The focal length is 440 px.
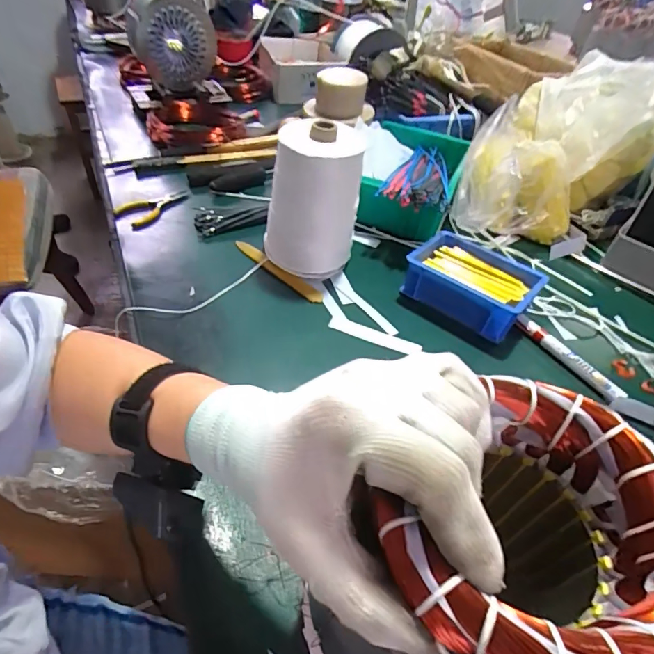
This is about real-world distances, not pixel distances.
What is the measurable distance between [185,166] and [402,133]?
390 millimetres

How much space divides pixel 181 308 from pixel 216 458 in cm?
34.4

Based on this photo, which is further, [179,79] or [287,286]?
[179,79]

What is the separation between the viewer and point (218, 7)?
129.6 centimetres

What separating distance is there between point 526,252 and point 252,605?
2.070ft

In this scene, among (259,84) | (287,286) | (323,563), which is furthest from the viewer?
(259,84)

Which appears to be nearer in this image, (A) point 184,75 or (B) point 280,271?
(B) point 280,271

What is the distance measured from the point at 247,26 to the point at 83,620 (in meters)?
1.380

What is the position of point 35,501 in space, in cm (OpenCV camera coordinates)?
(-46.0, 27.6, 62.4)

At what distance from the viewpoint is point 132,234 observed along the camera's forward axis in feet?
2.060

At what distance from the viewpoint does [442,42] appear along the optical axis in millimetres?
1148

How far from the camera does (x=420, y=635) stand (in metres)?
0.149

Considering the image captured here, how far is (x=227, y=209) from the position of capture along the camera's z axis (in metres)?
0.672

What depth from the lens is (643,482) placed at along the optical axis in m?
0.198

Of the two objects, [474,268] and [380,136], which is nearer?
[474,268]

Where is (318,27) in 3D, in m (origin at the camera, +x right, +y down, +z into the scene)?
(-0.036, -0.783, 1.255)

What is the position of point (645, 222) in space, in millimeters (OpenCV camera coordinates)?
(418, -133, 644)

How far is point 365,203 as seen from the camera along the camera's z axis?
638 mm

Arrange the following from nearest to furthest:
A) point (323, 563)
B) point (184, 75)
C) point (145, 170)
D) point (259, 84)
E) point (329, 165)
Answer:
point (323, 563), point (329, 165), point (145, 170), point (184, 75), point (259, 84)

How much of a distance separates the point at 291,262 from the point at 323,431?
0.475m

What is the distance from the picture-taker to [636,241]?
0.646 metres

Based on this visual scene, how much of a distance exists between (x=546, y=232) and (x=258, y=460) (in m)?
0.658

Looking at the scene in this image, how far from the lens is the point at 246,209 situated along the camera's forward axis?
0.688m
